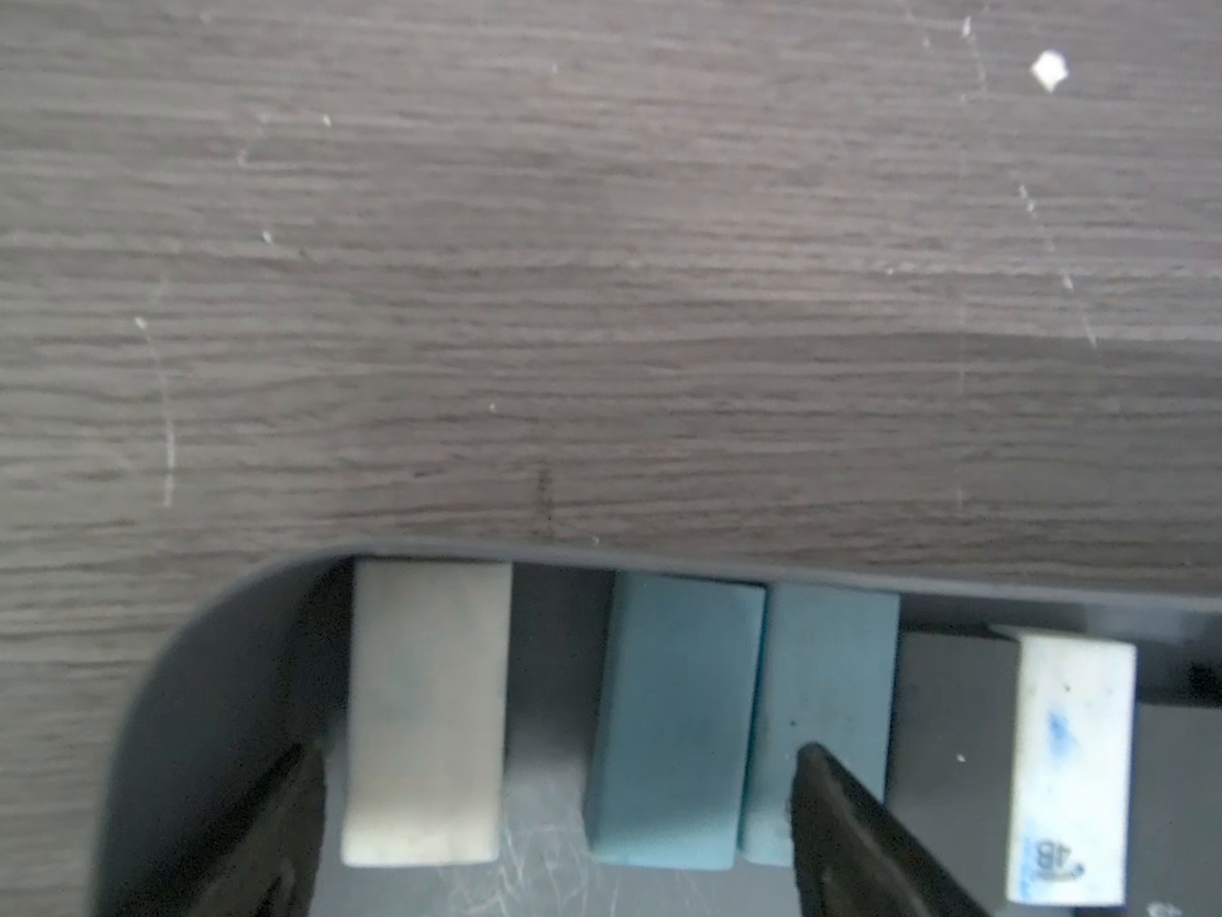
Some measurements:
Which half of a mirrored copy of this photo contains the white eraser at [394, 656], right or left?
right
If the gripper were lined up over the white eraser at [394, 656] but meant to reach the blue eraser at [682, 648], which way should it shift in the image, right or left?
right
